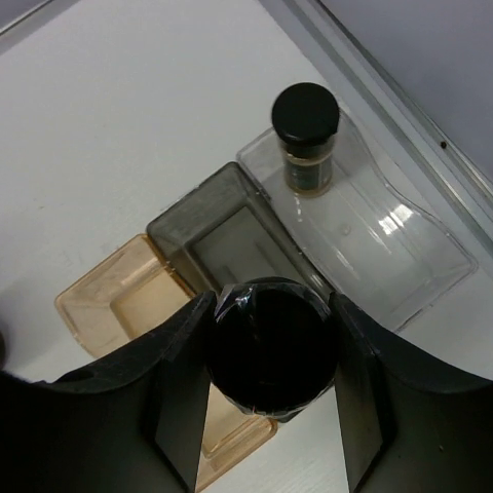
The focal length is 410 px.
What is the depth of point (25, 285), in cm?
35.0
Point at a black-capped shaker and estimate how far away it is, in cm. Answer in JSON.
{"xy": [271, 344], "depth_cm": 11.7}
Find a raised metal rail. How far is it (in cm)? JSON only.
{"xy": [441, 144], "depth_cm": 38.5}
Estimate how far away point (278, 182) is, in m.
0.342
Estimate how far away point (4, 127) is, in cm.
38.1
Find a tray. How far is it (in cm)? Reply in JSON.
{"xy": [122, 304], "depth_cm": 33.8}
